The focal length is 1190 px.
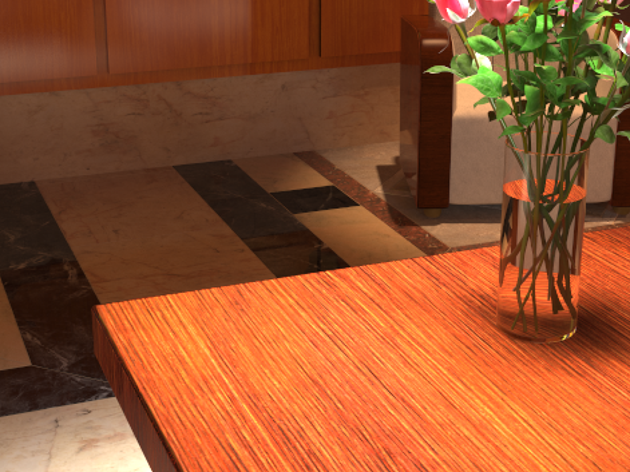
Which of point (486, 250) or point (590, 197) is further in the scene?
point (590, 197)

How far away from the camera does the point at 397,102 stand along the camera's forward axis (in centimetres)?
464

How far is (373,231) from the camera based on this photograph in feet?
12.2

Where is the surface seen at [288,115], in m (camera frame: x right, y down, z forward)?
(-0.10, -0.46, 4.49)

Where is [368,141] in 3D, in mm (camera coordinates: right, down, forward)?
(210, -374, 4648)

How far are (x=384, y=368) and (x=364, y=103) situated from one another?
9.90ft

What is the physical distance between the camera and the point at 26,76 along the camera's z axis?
404 cm

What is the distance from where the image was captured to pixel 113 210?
154 inches

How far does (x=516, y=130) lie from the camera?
5.18ft

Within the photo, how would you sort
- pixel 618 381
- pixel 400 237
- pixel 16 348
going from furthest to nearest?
pixel 400 237 → pixel 16 348 → pixel 618 381

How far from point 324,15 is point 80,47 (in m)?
0.91

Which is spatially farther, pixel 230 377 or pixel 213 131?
pixel 213 131

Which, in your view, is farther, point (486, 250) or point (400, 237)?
point (400, 237)

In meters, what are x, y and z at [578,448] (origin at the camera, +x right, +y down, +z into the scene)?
(0.32, 0.26, 1.45)

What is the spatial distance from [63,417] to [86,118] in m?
1.81

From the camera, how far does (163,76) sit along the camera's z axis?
4243mm

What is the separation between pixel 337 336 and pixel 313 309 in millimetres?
102

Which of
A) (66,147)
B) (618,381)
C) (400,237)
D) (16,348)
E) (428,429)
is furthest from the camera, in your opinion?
(66,147)

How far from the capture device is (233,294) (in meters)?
1.90

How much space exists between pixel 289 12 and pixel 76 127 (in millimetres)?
876

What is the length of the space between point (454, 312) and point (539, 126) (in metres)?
0.36

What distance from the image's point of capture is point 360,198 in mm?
4026

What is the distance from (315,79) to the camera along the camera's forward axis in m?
4.48
